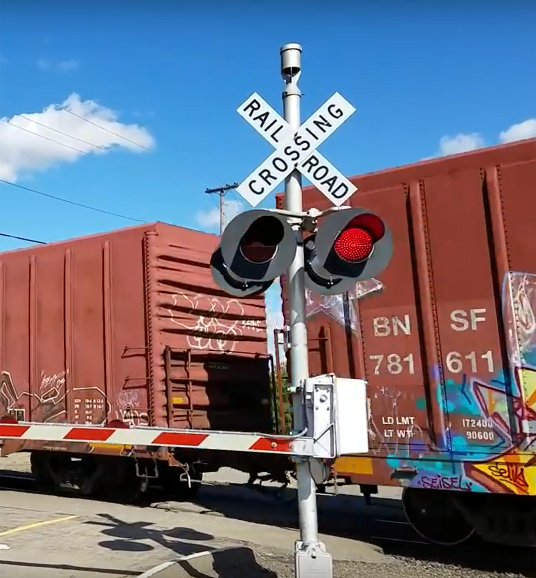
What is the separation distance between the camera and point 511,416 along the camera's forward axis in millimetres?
6121

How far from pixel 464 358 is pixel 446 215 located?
54.8 inches

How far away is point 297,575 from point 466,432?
2.88m

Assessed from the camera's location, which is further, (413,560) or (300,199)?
(413,560)

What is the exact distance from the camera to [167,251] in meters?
9.48

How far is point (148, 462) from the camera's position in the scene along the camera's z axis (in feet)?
30.1

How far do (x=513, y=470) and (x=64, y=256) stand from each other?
22.7 feet

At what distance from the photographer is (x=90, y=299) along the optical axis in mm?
9789

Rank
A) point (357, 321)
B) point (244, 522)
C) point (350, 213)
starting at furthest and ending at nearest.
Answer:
point (244, 522)
point (357, 321)
point (350, 213)

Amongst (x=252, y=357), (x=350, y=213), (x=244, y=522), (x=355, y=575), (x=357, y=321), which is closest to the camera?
(x=350, y=213)

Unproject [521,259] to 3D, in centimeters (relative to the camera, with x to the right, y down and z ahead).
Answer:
(230, -27, 627)

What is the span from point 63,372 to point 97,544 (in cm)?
346

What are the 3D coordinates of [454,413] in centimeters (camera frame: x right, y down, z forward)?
(174, 117, 644)

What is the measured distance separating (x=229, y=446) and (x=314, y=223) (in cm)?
151

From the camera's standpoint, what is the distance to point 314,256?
4219 mm

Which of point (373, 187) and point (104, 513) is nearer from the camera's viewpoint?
point (373, 187)

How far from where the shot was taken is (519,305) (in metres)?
6.22

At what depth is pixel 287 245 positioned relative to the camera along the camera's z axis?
4.05m

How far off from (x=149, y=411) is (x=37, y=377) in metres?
2.23

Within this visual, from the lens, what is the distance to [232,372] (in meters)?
10.1

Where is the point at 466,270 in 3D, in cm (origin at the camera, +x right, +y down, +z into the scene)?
(189, -18, 654)

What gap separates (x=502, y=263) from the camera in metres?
6.32
